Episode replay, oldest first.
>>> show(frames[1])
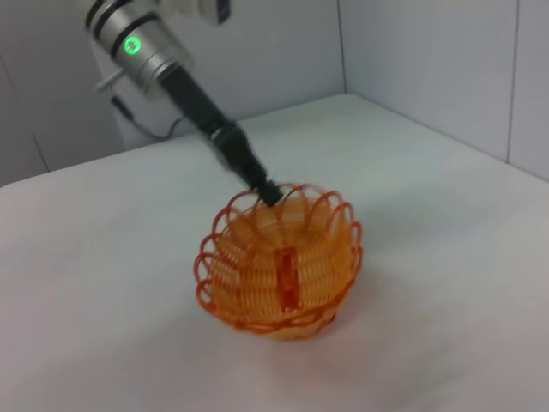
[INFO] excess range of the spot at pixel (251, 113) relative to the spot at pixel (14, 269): 12.6 in.
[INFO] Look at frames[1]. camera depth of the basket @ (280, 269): 17.2 in.
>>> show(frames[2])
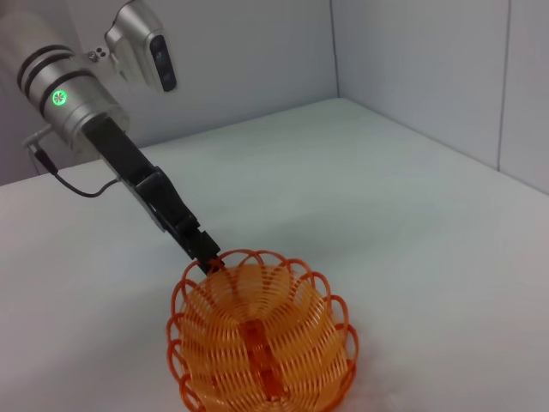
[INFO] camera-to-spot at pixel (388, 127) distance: 30.1 in.
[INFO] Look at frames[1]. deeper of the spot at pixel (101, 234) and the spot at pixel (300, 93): The spot at pixel (300, 93).
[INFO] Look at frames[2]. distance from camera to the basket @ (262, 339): 15.8 in.
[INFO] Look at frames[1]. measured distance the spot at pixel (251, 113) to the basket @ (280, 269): 19.6 in.
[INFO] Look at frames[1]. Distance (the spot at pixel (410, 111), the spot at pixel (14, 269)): 21.7 in.
